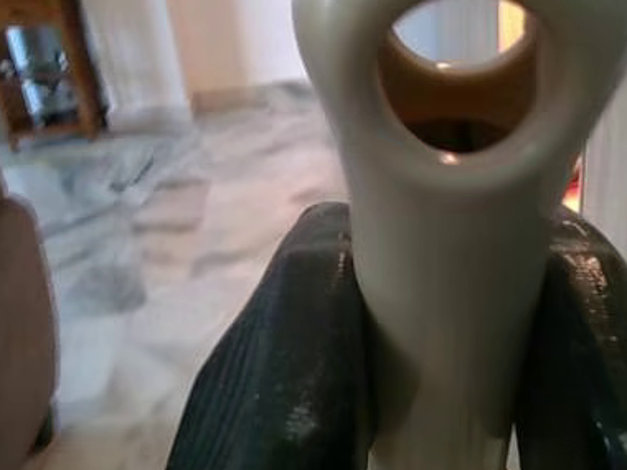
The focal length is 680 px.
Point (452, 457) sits 3.3in from the camera.
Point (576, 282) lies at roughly 2.8in from the camera.
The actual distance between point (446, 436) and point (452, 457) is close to 0.2in.
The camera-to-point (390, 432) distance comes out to 3.2in.
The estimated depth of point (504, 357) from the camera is 2.9in.
